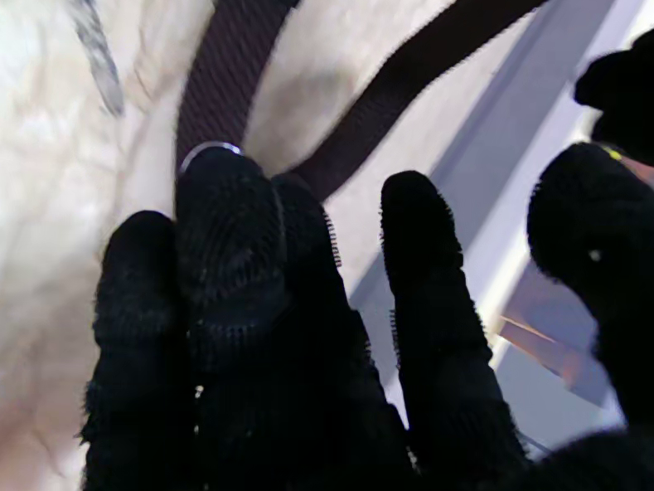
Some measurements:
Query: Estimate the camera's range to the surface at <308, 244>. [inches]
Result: Estimated at 3.7 inches.
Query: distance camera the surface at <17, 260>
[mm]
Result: I'd say 157 millimeters.
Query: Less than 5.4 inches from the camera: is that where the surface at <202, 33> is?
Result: No.
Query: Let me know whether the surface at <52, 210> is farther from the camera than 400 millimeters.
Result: No.
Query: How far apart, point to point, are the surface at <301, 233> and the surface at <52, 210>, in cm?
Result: About 10.9 centimeters, straight-line.
